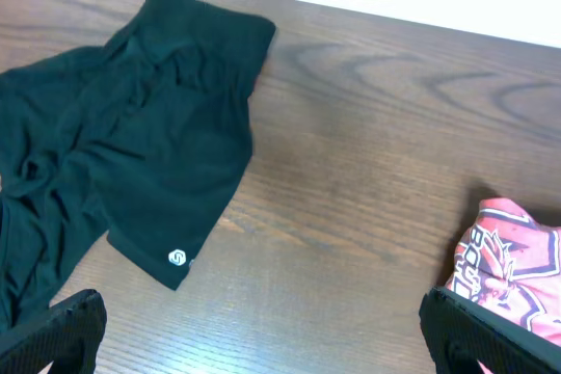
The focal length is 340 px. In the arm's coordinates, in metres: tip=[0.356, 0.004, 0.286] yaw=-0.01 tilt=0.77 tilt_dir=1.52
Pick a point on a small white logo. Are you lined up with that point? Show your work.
Small white logo: pixel (177, 255)
Going straight down, the gripper lands at: (251, 299)
Gap right in the image ≈ -0.084 m
Gap up in the image ≈ 0.047 m
Image right, in the arm's axes = (cos(yaw), sin(yaw)) = (cos(-0.01), sin(-0.01)) = (1.000, -0.010)
Image up, in the arm's axes = (-sin(yaw), cos(yaw)) = (0.010, 1.000)
Move = gap right · image right + gap up · image up = -0.084 · (1.000, -0.010) + 0.047 · (0.010, 1.000) = (-0.084, 0.048) m
Goal = tip + move = (0.356, 0.004) + (-0.084, 0.048) = (0.272, 0.052) m
Distance to move = √((-0.084)² + 0.048²) = 0.097 m
Lined up (within 0.02 m)? 0.097 ≥ 0.02, so no
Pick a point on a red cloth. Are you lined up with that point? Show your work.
Red cloth: pixel (524, 273)
Going straight down, the gripper lands at: (251, 299)
Gap right in the image ≈ 0.276 m
Gap up in the image ≈ 0.026 m
Image right, in the arm's axes = (cos(yaw), sin(yaw)) = (cos(-0.01), sin(-0.01)) = (1.000, -0.010)
Image up, in the arm's axes = (-sin(yaw), cos(yaw)) = (0.010, 1.000)
Move = gap right · image right + gap up · image up = 0.276 · (1.000, -0.010) + 0.026 · (0.010, 1.000) = (0.276, 0.023) m
Goal = tip + move = (0.356, 0.004) + (0.276, 0.023) = (0.632, 0.027) m
Distance to move = √(0.276² + 0.023²) = 0.277 m
Lined up (within 0.02 m)? 0.277 ≥ 0.02, so no
